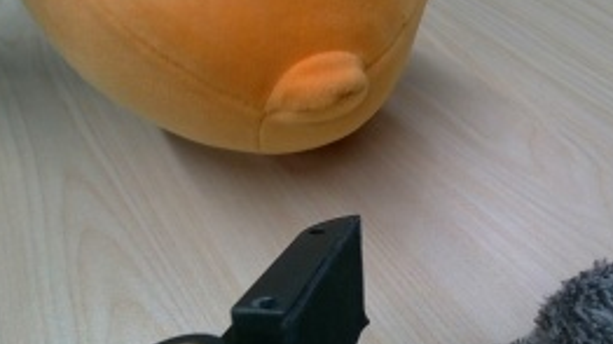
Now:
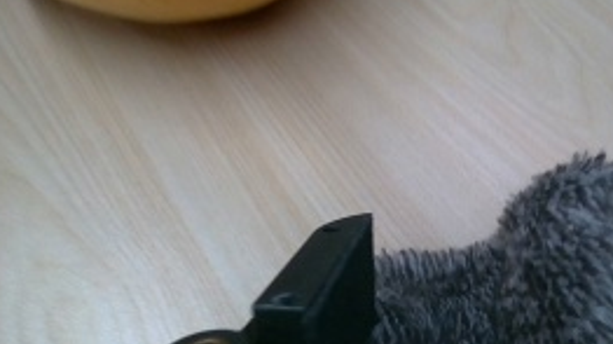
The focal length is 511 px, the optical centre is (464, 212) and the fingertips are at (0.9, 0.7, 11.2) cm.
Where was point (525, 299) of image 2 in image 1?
out of view
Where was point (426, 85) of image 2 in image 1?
[464, 198]
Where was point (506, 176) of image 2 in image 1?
[539, 276]
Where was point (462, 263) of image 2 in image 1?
out of view
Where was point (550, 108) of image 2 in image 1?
[574, 211]
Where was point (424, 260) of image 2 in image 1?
out of view
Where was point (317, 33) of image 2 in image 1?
[371, 163]
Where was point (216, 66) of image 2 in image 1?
[286, 196]
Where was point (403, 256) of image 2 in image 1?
out of view
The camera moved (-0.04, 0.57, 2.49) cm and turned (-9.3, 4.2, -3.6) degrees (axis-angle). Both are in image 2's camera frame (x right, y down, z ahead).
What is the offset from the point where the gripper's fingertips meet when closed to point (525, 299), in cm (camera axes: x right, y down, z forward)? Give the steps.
Same point in image 1: out of view, so can't triangulate
Depth: about 10.5 cm
Right of the camera = (x - centre x) * depth / focal length = (525 - 464) * 10.5 / 511 = 1.3 cm
Down from the camera = (y - centre y) * depth / focal length = (299 - 212) * 10.5 / 511 = 1.8 cm
Offset = (right, down, depth) - fingertips = (1.3, 1.8, 10.5) - (0.9, 0.7, 11.2) = (0.4, 1.1, -0.7) cm
If I closed now, would that point be between the fingertips? yes
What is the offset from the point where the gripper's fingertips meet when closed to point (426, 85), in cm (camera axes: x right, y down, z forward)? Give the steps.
Same point in image 1: (464, 198)
Lens distortion: small
Corrected for the turn = (464, 198) rotated by (9.3, -4.2, 3.6) degrees = (430, 113)
Shift in y = 113 - 85 = 28 px
Pixels from centre = 113 - 212 = -99 px
Depth = (focal length * move down - pixels from centre * move ahead) / shift = (511 * 0.57 - (-99) * 2.49) / 28 = (291.27 - (-246.51)) / 28 = 537.78 / 28 = 19.2 cm
Right of the camera = (x - centre x) * depth / focal length = (426 - 464) * 19.2 / 511 = -1.4 cm
Down from the camera = (y - centre y) * depth / focal length = (85 - 212) * 19.2 / 511 = -4.8 cm
Offset = (right, down, depth) - fingertips = (-1.4, -4.8, 19.2) - (0.9, 0.7, 11.2) = (-2.3, -5.5, 8.0) cm
If I closed now, would that point be between the fingertips? no
